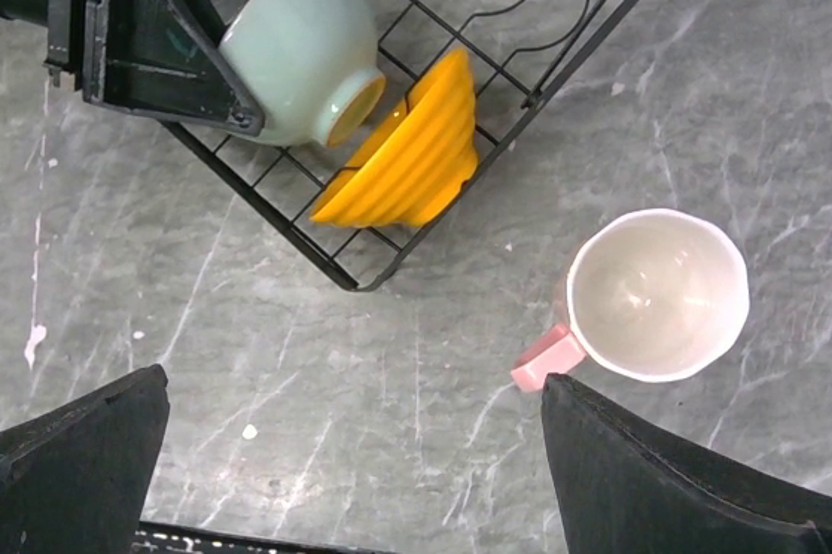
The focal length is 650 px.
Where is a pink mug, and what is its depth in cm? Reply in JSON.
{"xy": [654, 294], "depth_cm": 39.5}
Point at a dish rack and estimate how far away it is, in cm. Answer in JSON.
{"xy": [482, 3], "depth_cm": 42.5}
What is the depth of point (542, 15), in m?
0.42
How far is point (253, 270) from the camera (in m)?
0.45
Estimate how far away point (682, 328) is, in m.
0.35
